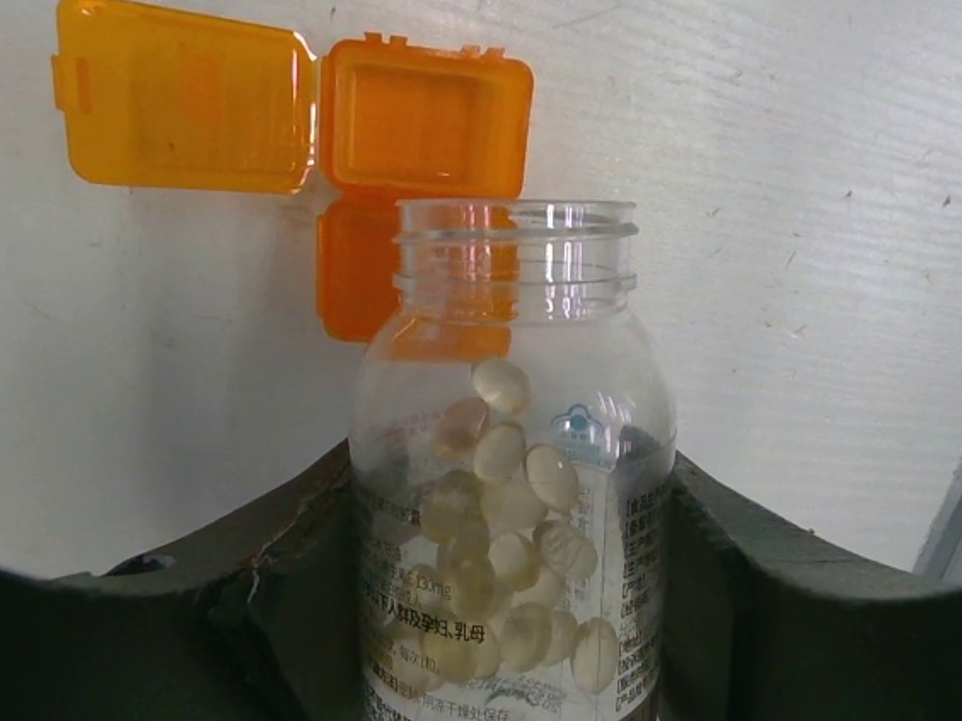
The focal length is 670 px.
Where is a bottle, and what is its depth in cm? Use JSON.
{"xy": [514, 430], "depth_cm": 9.0}
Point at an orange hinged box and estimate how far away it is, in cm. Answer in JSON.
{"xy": [176, 98], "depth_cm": 11.0}
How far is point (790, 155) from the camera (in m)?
0.163
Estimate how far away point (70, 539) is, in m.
0.164
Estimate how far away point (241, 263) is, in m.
0.150
